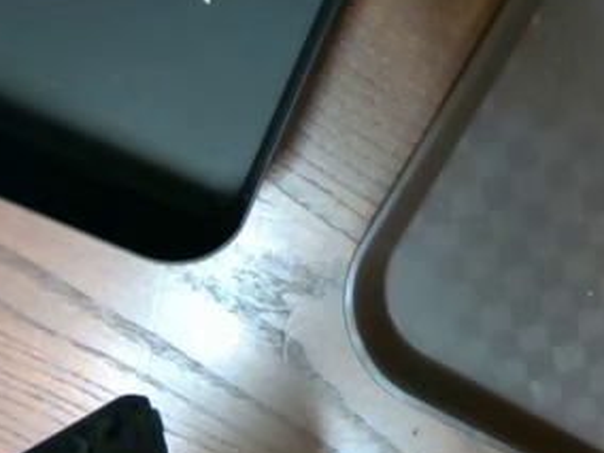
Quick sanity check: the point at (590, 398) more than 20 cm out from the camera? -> Yes
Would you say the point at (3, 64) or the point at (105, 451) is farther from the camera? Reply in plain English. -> The point at (3, 64) is the more distant one.
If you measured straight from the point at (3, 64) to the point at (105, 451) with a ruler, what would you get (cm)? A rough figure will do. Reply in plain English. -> About 22 cm apart.
